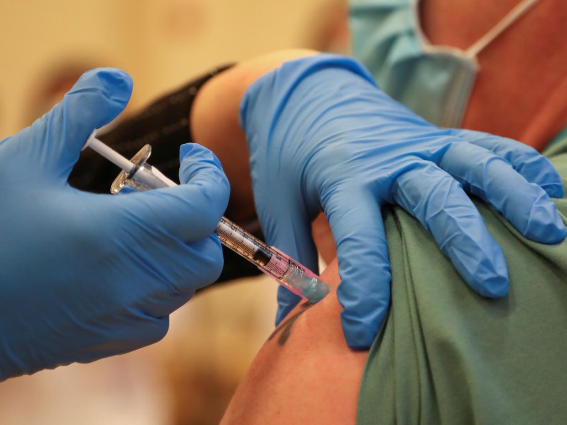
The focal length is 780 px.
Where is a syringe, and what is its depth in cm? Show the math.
Position in the image: (224, 228)
Edge pixels: (88, 138), (326, 295)
Span in pixels = √((326 − 88)² + (295 − 138)²) = 285 px
Actual span ≈ 11.0 cm
Depth = focal length × actual span ÷ span in pixels = 780 × 11.0 ÷ 285 = 30.1 cm
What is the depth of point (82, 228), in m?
0.262
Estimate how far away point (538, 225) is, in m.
0.272
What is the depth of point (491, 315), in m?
0.263
